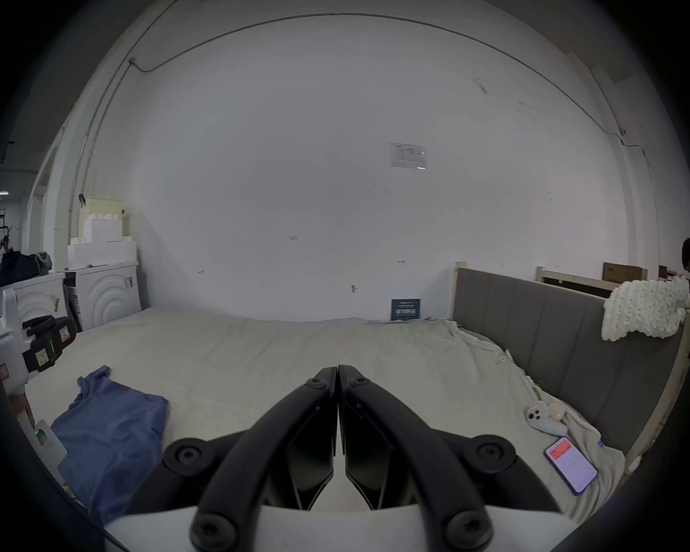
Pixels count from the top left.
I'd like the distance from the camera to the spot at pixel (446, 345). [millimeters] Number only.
769
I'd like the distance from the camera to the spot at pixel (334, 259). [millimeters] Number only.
1175
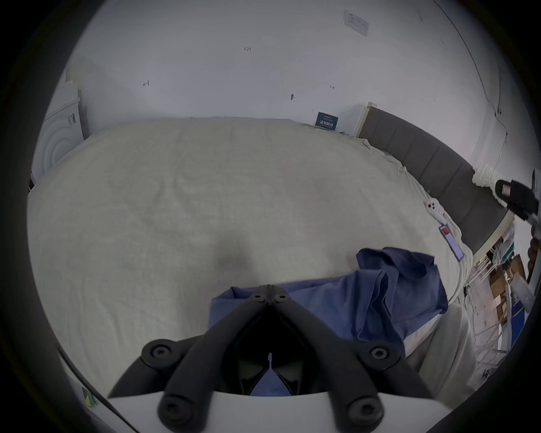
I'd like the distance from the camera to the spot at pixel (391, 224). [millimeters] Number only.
347
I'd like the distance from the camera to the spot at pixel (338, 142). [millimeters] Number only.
736
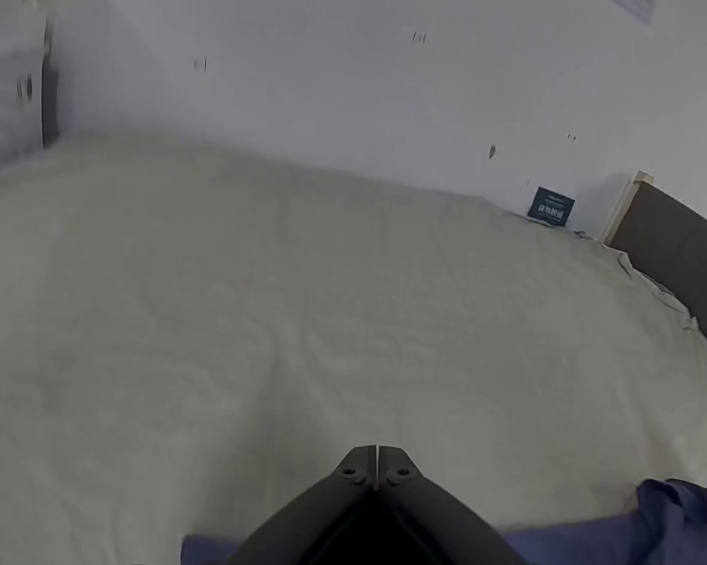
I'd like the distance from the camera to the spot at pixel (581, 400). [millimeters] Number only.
416
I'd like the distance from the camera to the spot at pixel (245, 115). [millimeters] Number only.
1018
